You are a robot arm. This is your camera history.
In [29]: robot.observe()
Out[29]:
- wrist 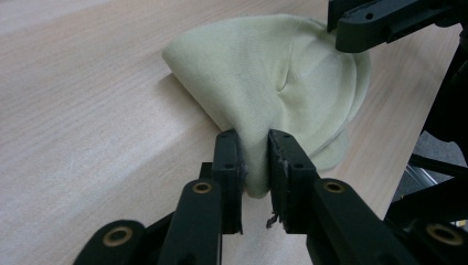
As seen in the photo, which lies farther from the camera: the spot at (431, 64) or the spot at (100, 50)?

spot at (431, 64)

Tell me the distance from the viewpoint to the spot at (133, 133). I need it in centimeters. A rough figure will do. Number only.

11

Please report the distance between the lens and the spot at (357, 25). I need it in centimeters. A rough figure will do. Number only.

10

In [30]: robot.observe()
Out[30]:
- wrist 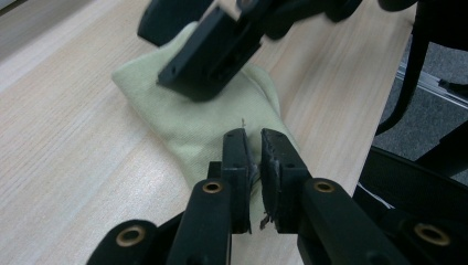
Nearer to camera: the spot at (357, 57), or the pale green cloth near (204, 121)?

pale green cloth near (204, 121)

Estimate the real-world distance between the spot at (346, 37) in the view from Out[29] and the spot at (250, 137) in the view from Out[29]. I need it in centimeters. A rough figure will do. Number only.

7

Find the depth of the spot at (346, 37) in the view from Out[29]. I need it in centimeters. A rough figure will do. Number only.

11

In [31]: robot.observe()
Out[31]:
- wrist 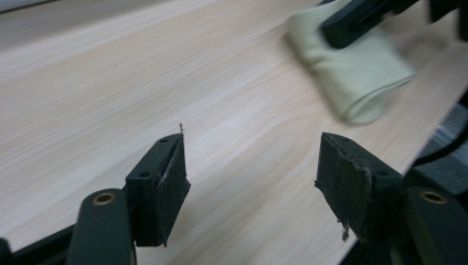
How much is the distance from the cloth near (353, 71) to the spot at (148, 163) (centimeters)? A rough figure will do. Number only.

16

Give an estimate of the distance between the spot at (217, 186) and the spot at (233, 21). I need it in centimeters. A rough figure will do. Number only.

14

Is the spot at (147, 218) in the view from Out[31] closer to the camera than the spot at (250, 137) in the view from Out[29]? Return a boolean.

True

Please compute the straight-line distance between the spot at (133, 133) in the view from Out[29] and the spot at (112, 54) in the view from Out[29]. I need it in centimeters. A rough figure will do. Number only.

4

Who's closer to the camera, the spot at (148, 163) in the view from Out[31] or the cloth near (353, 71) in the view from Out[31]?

spot at (148, 163) in the view from Out[31]

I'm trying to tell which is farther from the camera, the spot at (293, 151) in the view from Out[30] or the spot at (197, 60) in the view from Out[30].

spot at (197, 60) in the view from Out[30]

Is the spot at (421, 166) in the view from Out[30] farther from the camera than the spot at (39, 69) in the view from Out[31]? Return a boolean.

True

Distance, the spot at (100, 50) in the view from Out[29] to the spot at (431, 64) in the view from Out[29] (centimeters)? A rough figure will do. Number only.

29

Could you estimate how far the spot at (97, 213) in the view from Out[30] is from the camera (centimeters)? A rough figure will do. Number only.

11

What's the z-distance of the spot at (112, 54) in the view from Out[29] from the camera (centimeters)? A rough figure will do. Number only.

12

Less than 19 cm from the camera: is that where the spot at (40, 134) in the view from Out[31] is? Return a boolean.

True

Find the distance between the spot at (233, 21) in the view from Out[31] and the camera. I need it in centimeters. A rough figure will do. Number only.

19

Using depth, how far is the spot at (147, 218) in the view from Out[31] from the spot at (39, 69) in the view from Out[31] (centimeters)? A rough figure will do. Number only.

13

